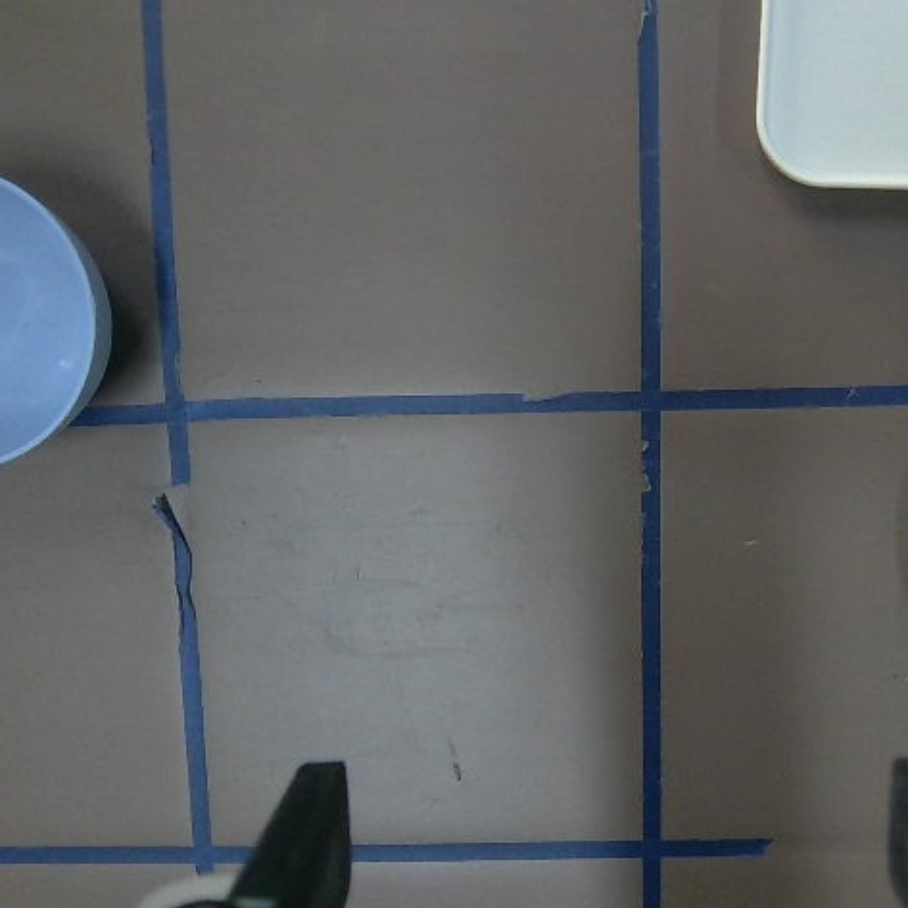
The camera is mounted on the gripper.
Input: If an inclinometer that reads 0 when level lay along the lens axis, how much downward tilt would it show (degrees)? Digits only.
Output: 82
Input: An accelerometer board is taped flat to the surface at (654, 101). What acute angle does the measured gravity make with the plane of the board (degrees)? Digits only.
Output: 90
